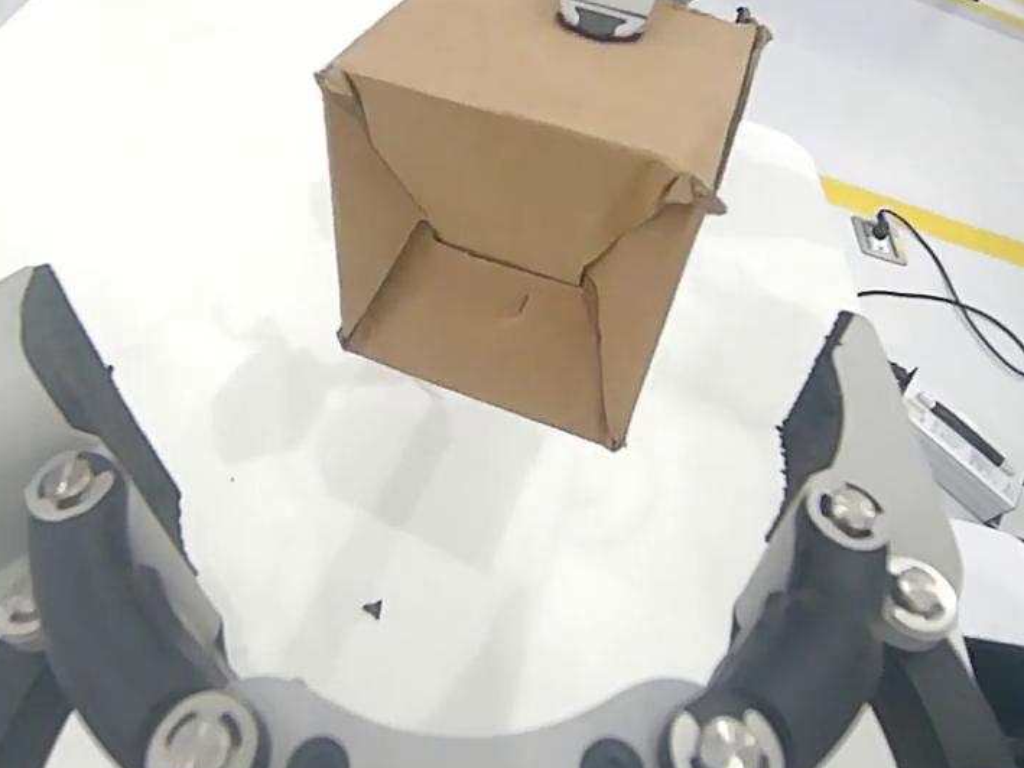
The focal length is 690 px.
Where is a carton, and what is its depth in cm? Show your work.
Pixel: (516, 191)
Edge pixels: (328, 145), (693, 239)
Size in pixels = sqrt((693 - 328)^2 + (239 - 145)^2) = 377 px
True size ≈ 7.4 cm
Distance from the camera = focal length * true size / size in pixels = 690 * 7.4 / 377 = 13.5 cm
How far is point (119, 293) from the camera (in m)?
0.33
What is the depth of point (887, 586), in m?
0.07
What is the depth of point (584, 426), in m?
0.17
